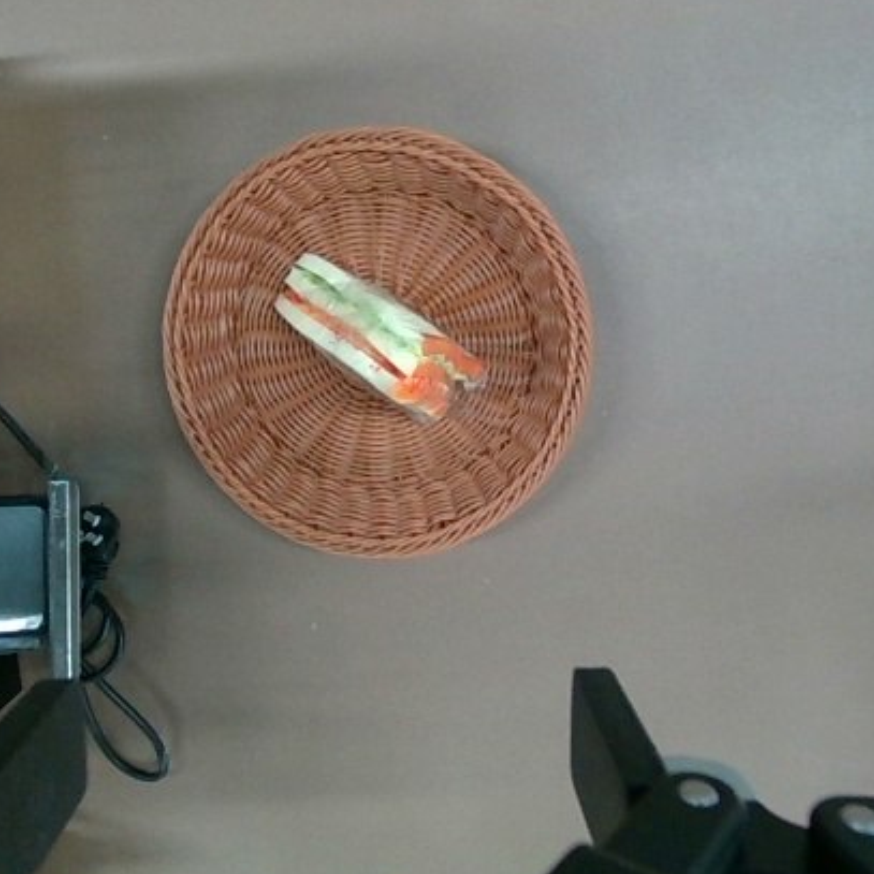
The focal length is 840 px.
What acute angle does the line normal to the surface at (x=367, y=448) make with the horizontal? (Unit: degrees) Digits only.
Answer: 90
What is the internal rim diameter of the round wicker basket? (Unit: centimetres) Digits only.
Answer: 27.5
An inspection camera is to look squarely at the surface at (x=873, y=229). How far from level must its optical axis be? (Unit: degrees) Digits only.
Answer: 90
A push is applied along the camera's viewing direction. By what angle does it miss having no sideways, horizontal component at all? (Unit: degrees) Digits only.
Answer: 11
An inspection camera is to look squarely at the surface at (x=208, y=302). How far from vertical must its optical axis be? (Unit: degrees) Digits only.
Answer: 56
